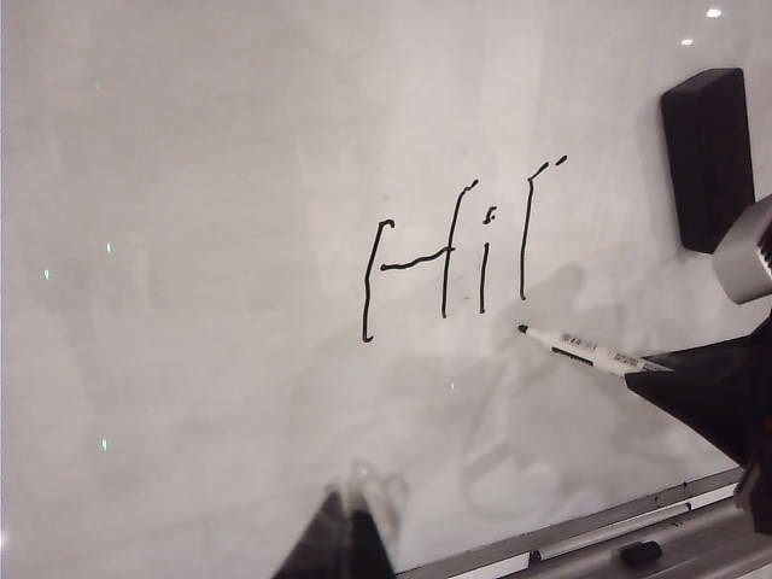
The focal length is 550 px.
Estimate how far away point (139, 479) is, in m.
0.301
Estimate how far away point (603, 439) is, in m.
0.458
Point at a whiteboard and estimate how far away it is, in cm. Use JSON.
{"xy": [210, 157], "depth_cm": 26.9}
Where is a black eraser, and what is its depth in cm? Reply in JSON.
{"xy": [703, 111], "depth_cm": 36.1}
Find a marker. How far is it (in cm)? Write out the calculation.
Location: (588, 352)
Edge pixels: (519, 329), (641, 371)
Apparent size = √((641 - 519)² + (371 - 329)²) = 129 px
Physical size ≈ 8.7 cm
Depth = focal length × physical size / apparent size = 550 × 8.7 / 129 = 37.1 cm
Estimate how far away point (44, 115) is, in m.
0.237
